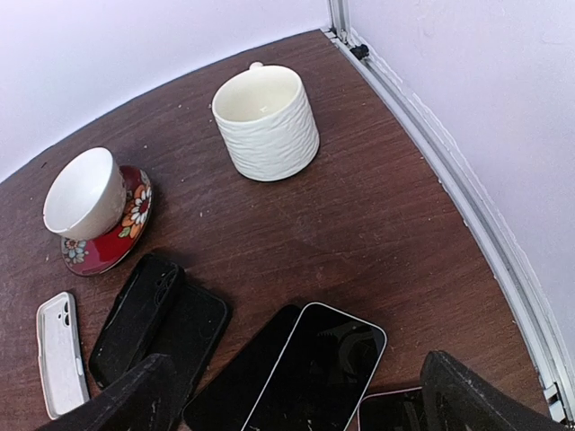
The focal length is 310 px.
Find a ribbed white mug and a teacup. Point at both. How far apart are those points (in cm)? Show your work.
Ribbed white mug: pixel (260, 108), depth ≈ 30.0 cm
Teacup: pixel (81, 206), depth ≈ 32.4 cm
Difference across the image ≈ 25.6 cm
Depth difference = 32.4 - 30.0 = 2.4 cm
Distance = √(difference across the image² + depth difference²) = √(25.6² + 2.4²) = 25.7 cm
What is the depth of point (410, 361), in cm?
21.3
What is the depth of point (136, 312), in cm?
26.4
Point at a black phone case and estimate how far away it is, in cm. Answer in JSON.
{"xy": [145, 300], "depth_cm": 26.7}
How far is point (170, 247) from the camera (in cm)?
30.9
